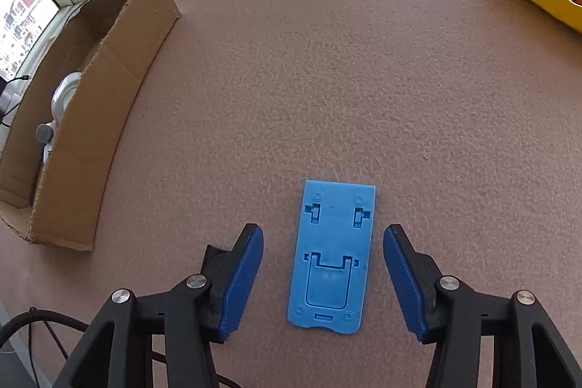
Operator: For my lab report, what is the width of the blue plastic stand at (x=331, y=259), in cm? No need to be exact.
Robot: About 4 cm.
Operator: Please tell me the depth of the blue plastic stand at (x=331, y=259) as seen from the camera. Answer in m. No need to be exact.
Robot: About 0.13 m.
